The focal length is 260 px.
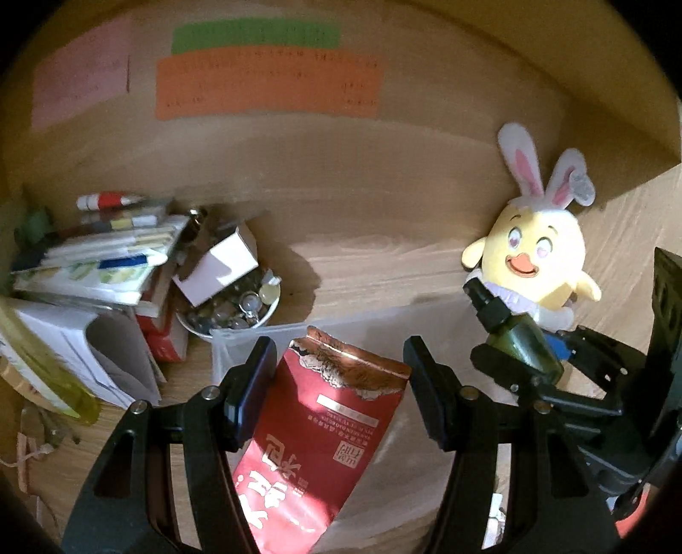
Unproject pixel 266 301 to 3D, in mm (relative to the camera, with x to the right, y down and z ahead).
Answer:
(-70, 25, 239)

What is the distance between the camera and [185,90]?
15.4 centimetres

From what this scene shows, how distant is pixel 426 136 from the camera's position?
24.5 cm

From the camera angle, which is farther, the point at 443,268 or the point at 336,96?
the point at 443,268

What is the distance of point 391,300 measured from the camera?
345mm

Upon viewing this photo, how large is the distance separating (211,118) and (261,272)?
0.525 feet

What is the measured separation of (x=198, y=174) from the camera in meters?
0.210

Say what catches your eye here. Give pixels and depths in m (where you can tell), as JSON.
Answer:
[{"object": "clear bin", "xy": [439, 337]}, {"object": "red pouch", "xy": [328, 431], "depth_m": 0.088}]

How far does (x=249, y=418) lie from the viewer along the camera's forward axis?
0.073m

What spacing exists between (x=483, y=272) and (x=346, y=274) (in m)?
0.198

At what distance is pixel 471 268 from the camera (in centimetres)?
38.3

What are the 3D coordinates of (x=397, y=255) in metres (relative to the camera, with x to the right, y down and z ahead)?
(0.078, -0.027, 0.350)

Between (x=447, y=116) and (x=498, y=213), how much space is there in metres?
0.188

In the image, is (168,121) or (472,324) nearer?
(168,121)

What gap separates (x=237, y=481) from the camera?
8.1cm

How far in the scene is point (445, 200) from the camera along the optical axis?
1.014ft

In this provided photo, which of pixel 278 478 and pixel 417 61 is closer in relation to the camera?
pixel 278 478

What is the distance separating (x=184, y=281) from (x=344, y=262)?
196 millimetres
